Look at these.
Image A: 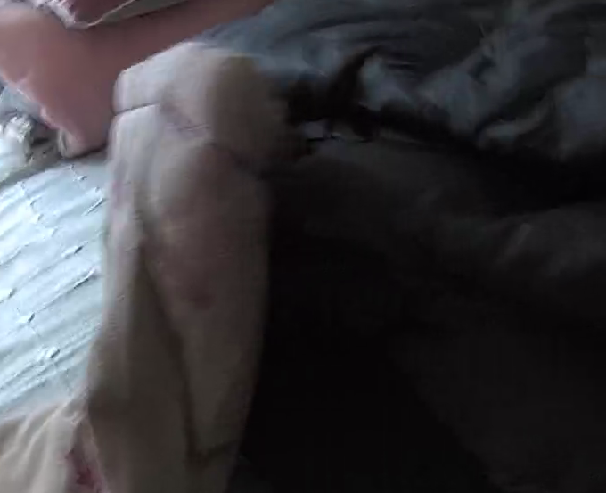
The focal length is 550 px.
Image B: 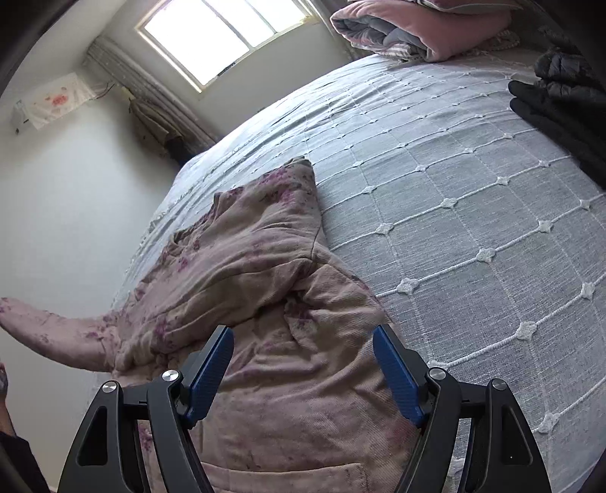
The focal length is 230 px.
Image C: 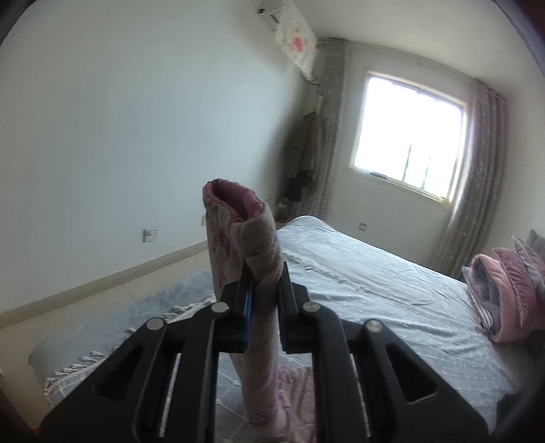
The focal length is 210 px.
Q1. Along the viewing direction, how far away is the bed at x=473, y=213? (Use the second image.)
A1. 6.6 inches or so.

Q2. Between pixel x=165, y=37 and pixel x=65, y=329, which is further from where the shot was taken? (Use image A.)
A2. Pixel x=165, y=37 is the farther one.

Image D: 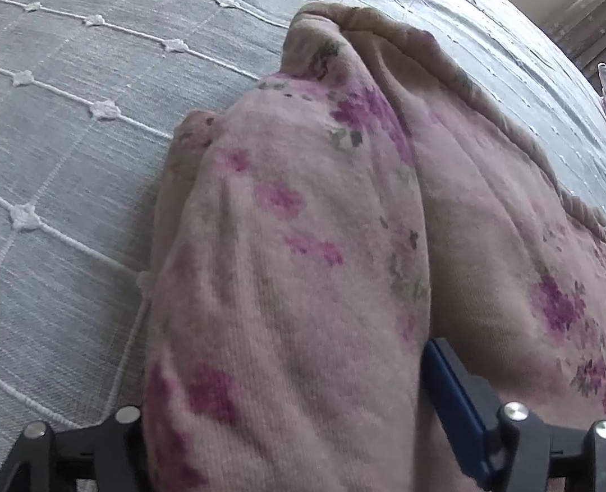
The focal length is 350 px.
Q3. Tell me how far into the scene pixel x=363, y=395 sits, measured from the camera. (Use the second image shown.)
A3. Close to 4.5 inches.

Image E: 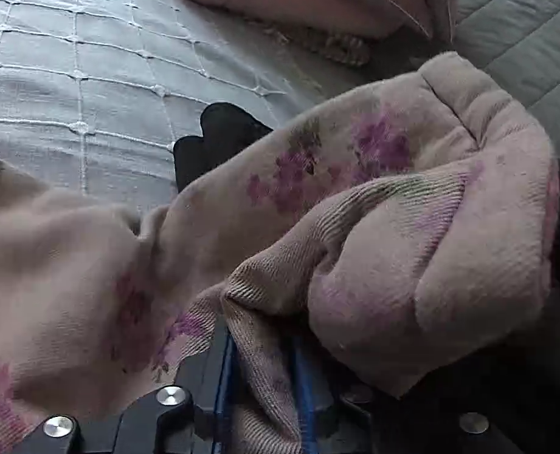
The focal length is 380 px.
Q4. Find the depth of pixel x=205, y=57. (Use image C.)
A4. I'd say 35.5 inches.

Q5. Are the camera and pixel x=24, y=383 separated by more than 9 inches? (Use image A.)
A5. yes

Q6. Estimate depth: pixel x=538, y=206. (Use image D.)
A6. Roughly 6.0 inches.

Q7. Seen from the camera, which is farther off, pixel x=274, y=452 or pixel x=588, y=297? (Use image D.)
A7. Pixel x=588, y=297 is deeper.

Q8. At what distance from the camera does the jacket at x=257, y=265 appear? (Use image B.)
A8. The jacket at x=257, y=265 sits about 8.0 inches away.

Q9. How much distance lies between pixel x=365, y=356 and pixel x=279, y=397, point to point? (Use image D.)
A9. That's roughly 1.0 inches.

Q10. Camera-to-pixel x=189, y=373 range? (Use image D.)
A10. Approximately 2.7 inches.

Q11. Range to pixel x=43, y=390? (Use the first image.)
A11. That's 11.7 inches.

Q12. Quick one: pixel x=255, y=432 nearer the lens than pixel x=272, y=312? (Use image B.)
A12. yes

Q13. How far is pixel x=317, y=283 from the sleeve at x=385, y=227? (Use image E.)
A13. It's about 0.8 inches.

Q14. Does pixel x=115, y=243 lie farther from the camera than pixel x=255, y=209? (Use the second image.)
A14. yes

